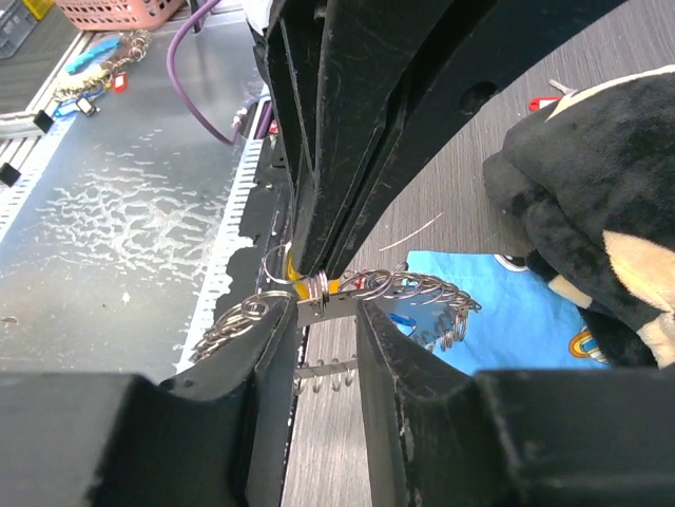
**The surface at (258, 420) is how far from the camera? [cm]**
About 7.2 cm.

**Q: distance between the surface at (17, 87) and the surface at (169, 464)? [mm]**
It comes to 3208 mm.

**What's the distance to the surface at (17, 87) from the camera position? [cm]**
The depth is 244.3 cm.

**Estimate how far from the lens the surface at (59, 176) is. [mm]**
Looks like 617 mm.

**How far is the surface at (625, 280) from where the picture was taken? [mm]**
Its depth is about 273 mm.

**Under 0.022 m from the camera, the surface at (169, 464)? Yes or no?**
No

